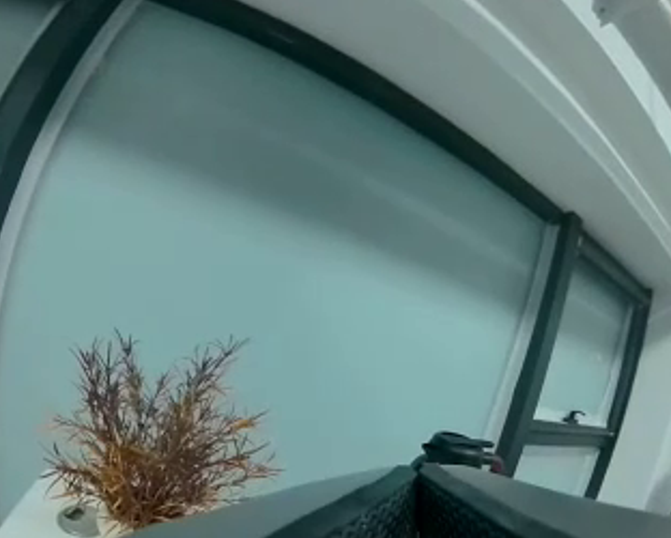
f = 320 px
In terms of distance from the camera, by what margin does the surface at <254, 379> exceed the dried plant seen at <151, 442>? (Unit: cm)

54.2 cm

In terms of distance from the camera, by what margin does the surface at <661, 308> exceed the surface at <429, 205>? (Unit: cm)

22.0 cm

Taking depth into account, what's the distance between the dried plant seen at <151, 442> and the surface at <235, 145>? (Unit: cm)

72.9 cm

